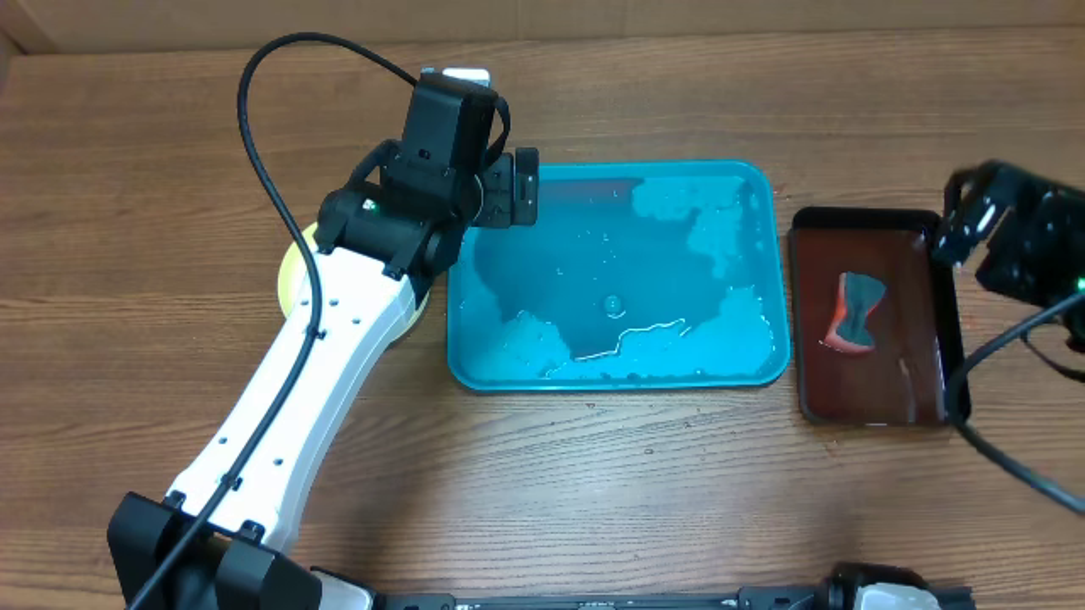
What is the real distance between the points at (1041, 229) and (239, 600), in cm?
47.9
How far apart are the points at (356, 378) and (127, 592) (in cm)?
17.0
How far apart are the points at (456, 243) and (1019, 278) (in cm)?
35.2
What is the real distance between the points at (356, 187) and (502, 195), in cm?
18.2
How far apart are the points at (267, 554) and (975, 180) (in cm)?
44.5
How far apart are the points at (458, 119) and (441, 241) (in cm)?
8.7
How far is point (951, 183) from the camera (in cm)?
50.9
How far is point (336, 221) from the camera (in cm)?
49.5
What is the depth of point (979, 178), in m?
0.449
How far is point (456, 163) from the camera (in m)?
0.554
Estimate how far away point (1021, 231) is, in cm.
43.7
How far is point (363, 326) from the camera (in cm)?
46.6
